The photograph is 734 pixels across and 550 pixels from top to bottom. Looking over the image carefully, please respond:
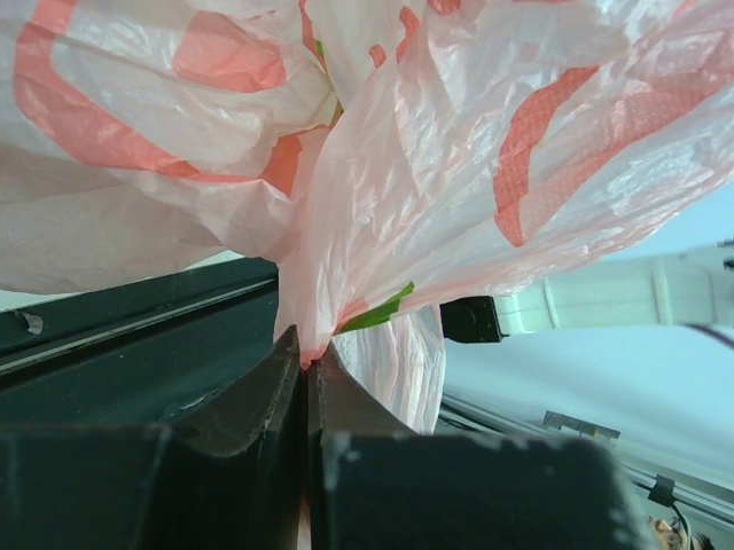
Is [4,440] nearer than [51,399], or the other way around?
[4,440]

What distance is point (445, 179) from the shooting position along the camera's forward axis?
0.123 meters

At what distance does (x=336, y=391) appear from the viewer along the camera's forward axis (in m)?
0.093

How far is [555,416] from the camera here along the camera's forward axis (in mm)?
877

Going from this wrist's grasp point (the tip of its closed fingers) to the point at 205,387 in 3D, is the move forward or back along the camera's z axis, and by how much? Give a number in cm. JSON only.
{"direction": "forward", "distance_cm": 19.3}

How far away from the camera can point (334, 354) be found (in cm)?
11.7

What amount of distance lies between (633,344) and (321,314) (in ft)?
2.588

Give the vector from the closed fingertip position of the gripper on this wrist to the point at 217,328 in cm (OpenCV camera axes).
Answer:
(-8.6, 1.8, 18.7)

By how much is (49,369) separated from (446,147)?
0.714ft

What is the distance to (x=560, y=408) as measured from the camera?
2.860ft

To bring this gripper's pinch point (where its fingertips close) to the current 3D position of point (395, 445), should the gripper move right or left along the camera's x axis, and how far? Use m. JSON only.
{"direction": "right", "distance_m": 0.020}

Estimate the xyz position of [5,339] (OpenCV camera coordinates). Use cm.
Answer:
(-16.1, 2.9, 20.6)

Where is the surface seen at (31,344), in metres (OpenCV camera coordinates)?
(-0.158, 0.033, 0.219)

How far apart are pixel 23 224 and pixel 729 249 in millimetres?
486

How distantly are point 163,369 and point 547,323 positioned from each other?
13.76 inches

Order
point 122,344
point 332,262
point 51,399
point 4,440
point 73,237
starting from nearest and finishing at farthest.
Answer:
point 4,440 → point 332,262 → point 73,237 → point 51,399 → point 122,344

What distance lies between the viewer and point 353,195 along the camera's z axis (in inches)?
4.60

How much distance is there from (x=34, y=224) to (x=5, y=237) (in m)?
0.012

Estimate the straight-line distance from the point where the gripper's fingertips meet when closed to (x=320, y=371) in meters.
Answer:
0.045

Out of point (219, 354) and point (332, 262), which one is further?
point (219, 354)

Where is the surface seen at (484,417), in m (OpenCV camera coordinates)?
(0.206, 0.253, 0.893)

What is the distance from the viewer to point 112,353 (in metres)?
0.260

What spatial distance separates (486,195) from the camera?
12.8 cm

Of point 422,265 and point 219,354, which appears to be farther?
point 219,354

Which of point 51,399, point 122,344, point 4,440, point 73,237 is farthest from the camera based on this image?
point 122,344

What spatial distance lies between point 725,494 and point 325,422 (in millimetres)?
934

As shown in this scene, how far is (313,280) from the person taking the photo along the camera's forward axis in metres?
0.117
